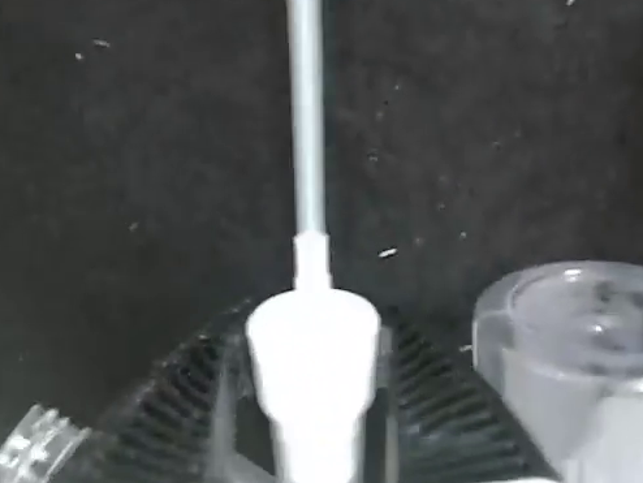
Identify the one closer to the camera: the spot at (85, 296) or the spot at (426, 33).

Looks like the spot at (426, 33).

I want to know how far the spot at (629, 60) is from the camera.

Approximately 10.1 cm.

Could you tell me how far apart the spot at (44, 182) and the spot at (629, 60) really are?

It comes to 10.8 cm.

